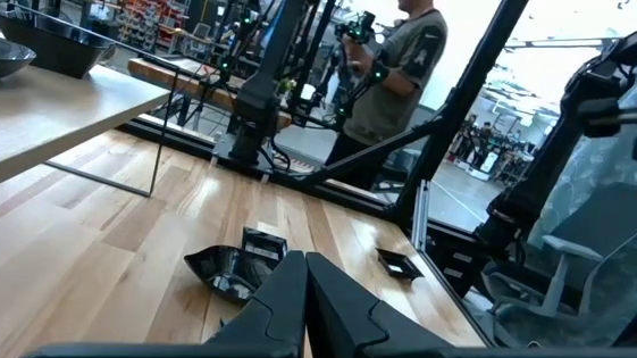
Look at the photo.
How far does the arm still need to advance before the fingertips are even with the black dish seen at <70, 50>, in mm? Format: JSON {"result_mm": 268}
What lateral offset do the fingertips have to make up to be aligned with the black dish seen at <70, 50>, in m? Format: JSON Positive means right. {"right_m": -0.20}
